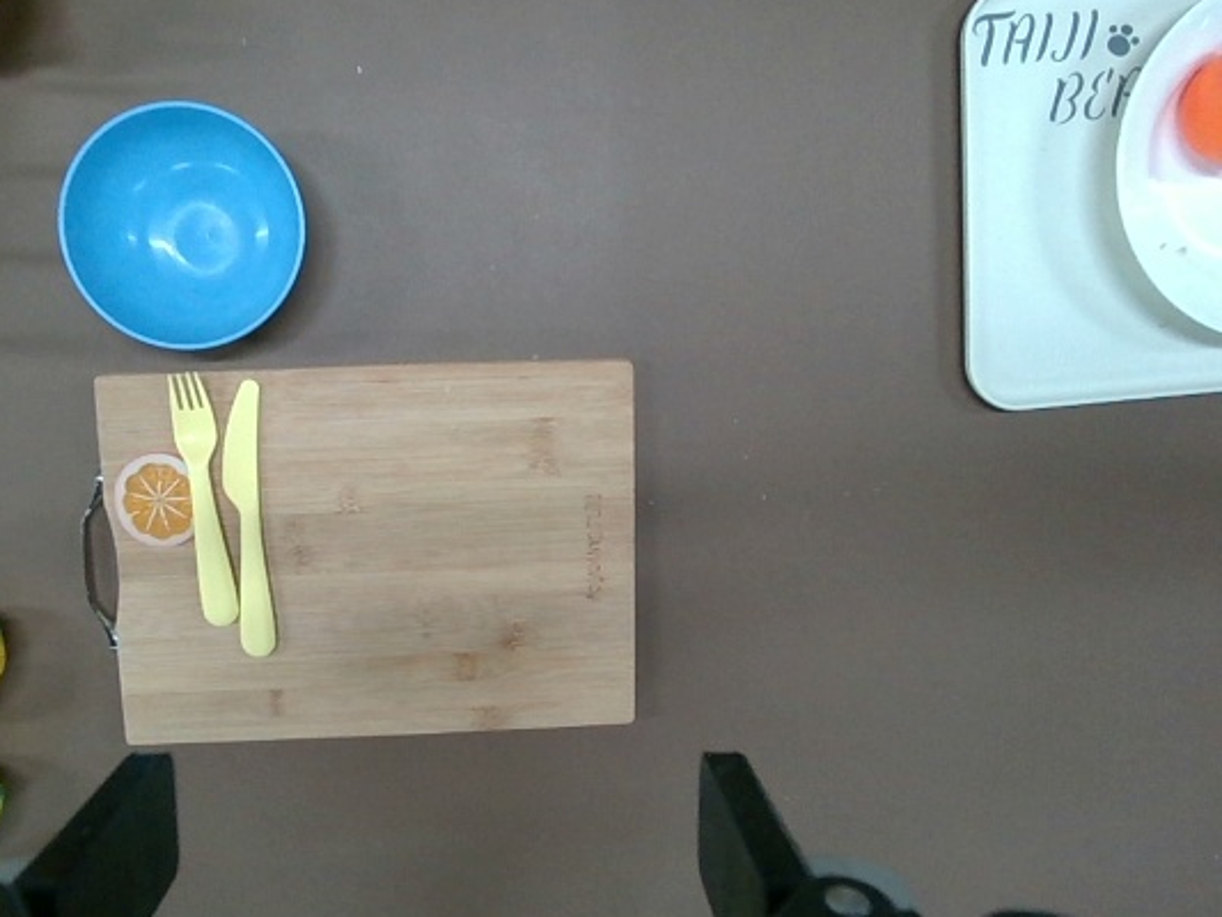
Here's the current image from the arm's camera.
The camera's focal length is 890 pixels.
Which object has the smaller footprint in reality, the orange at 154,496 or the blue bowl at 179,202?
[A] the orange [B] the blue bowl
A
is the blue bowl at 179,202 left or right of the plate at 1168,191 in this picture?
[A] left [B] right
A
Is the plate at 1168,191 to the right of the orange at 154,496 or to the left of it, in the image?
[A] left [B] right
B
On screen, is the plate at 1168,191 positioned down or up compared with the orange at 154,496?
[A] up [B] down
A
